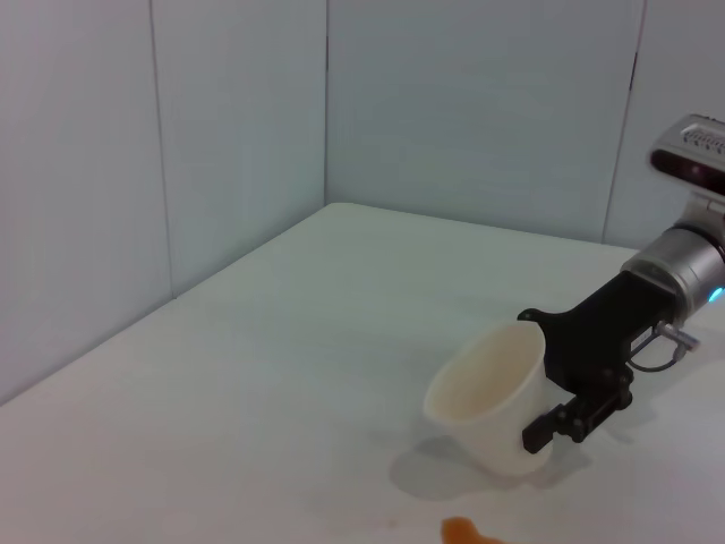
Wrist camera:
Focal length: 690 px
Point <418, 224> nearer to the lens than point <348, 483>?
no
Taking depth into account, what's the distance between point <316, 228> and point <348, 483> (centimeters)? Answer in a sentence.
Point <348, 483> lies at a distance from point <316, 228> of about 48.6 centimetres.
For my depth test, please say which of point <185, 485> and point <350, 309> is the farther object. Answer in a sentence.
Between point <185, 485> and point <350, 309>, the object deeper in the scene is point <350, 309>.
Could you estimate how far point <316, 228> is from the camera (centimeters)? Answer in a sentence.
In camera coordinates, point <316, 228> has a depth of 88.5 centimetres.
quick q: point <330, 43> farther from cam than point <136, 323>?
yes
